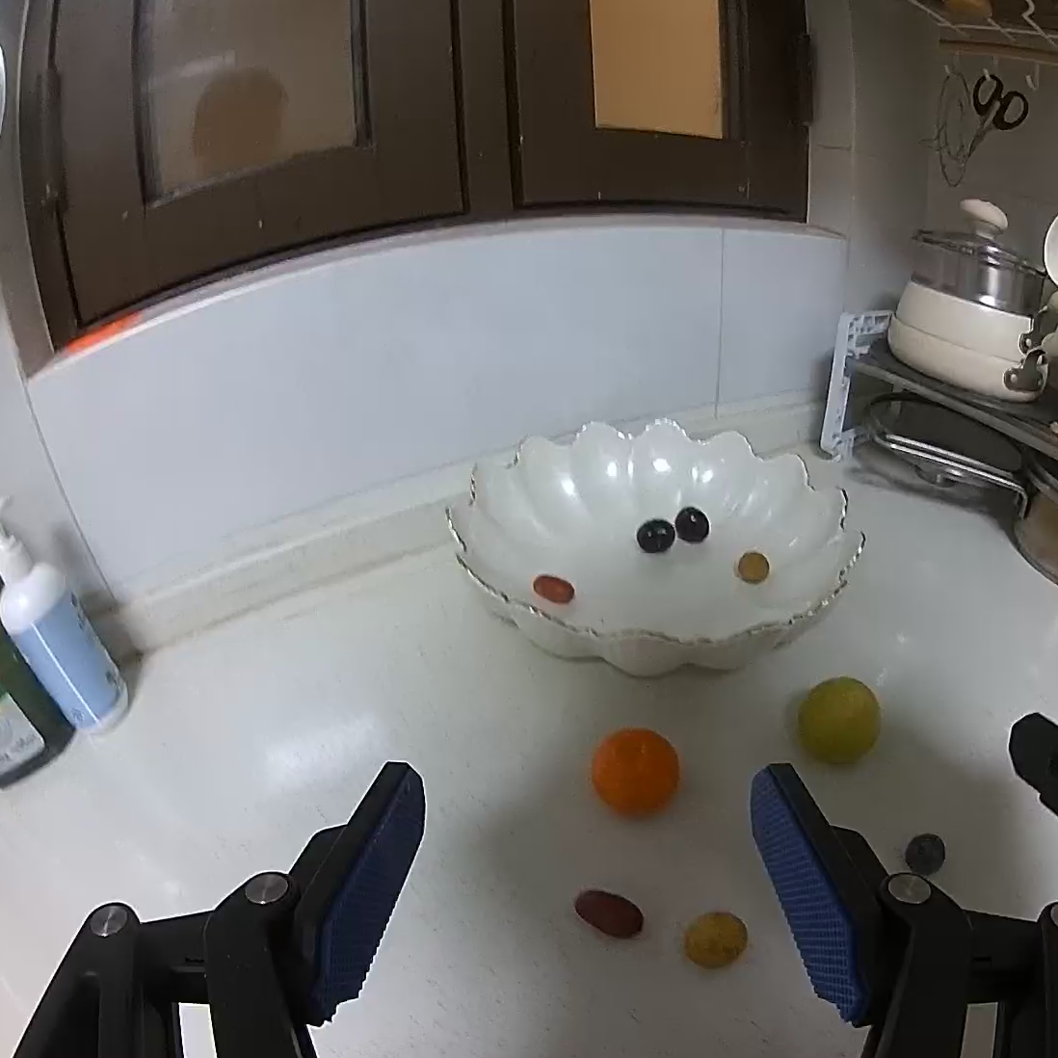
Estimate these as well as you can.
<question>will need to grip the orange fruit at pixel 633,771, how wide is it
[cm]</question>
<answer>That'd be about 4.4 cm.</answer>
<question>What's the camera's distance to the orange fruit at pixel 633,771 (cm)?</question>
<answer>28.1 cm or so.</answer>
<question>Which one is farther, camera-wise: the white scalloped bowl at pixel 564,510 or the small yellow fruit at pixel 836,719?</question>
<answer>That's the white scalloped bowl.</answer>
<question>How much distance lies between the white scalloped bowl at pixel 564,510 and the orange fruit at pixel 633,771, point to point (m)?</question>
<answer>I get 0.267 m.</answer>
